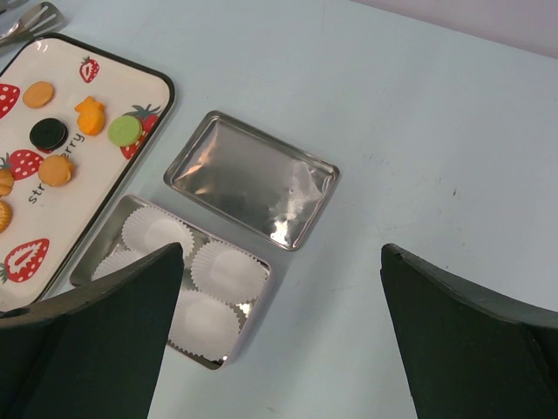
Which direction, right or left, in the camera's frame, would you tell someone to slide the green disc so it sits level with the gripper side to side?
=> right
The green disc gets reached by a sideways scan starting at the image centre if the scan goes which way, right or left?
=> left
